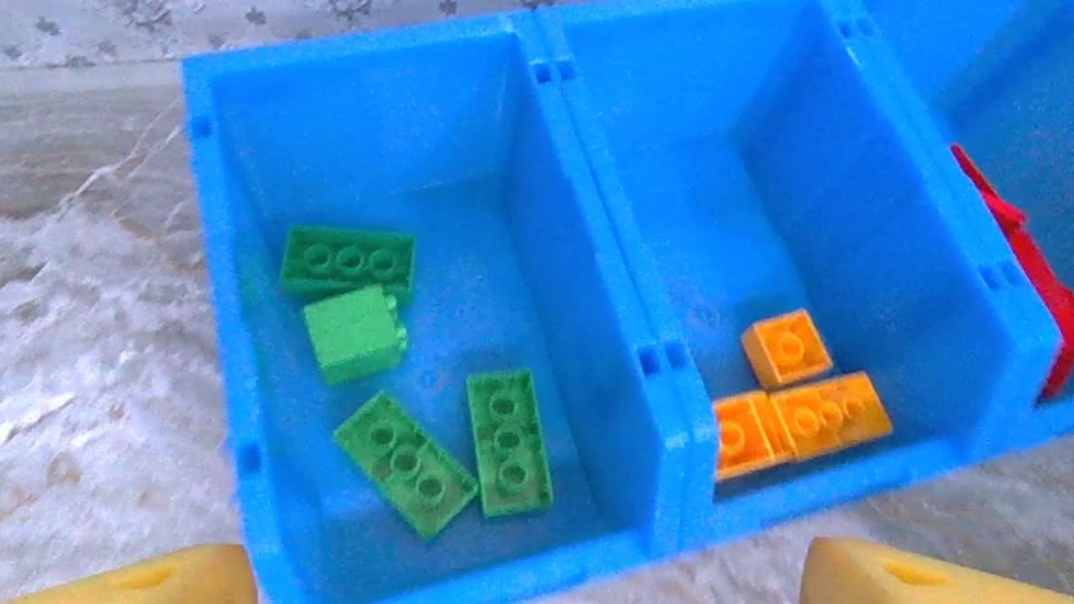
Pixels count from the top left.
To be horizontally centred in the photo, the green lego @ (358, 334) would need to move right.
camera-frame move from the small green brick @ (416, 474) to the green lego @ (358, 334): 2.8 centimetres to the left, 6.3 centimetres up and 0.9 centimetres forward
